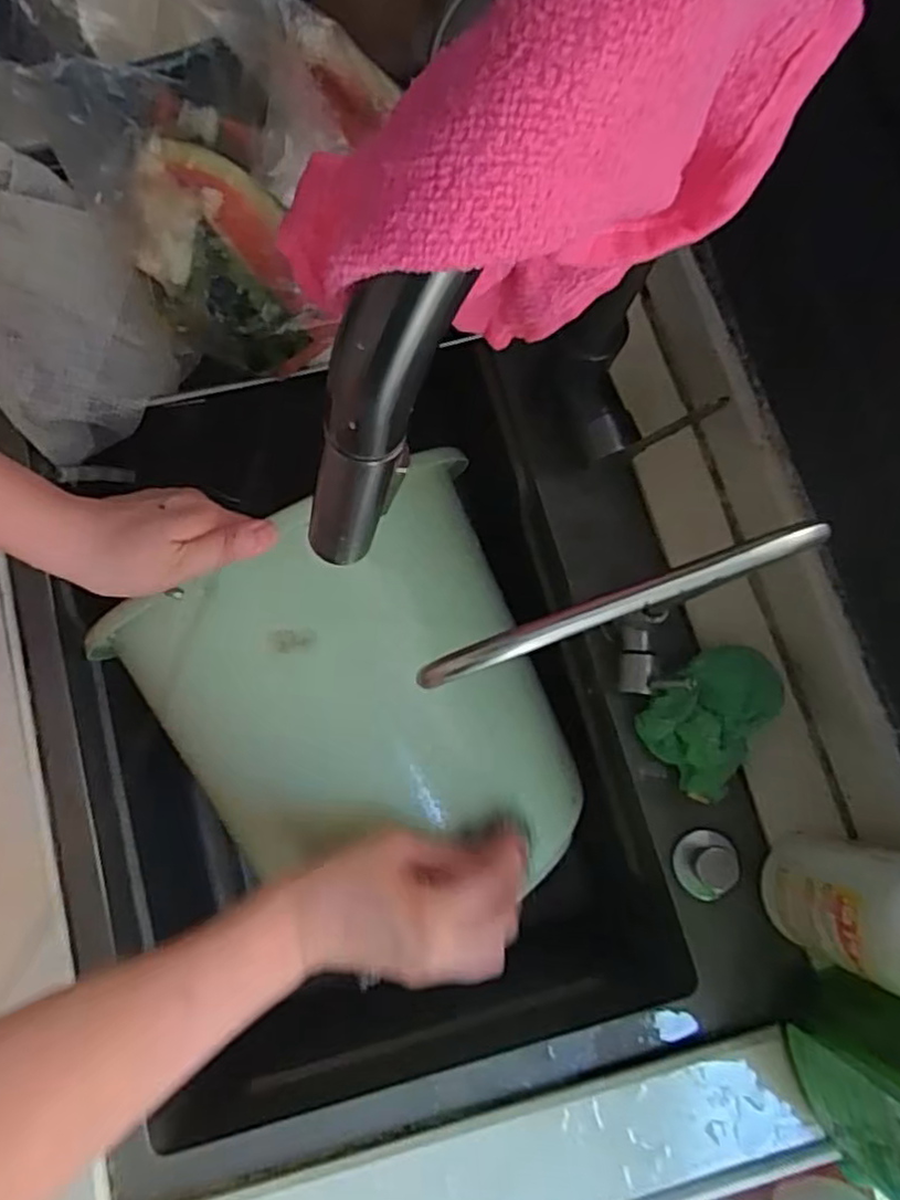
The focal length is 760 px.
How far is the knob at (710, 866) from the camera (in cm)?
49.0
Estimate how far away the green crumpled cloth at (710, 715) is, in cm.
48.4
